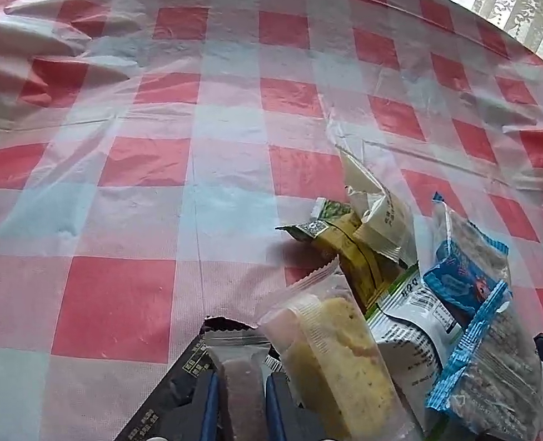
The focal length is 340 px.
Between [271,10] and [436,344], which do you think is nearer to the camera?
[436,344]

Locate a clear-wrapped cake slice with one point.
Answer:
(335, 354)

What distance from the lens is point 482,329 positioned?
0.14m

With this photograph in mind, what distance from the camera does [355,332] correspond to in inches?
5.30

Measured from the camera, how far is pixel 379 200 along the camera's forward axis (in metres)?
0.18

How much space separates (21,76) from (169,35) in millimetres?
158

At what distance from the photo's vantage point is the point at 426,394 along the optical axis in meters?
0.13

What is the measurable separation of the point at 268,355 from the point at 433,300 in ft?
0.31

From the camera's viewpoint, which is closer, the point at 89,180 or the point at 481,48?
the point at 89,180

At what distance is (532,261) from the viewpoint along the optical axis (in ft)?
0.81

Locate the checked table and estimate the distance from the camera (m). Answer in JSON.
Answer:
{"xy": [24, 188], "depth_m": 0.185}

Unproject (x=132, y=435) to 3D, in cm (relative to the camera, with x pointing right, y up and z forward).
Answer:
(-5.0, -7.6, 9.8)

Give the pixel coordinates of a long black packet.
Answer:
[164, 405]

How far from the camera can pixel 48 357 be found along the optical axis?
0.397 feet

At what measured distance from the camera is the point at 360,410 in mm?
114

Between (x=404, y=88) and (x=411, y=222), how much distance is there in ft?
0.77

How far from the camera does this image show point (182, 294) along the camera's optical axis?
15.7 centimetres

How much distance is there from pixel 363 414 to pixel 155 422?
0.08 metres

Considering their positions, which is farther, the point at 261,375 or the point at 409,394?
the point at 409,394

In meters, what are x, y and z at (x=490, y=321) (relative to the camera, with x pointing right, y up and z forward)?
(0.114, -0.044, 0.144)

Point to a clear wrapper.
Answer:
(244, 432)
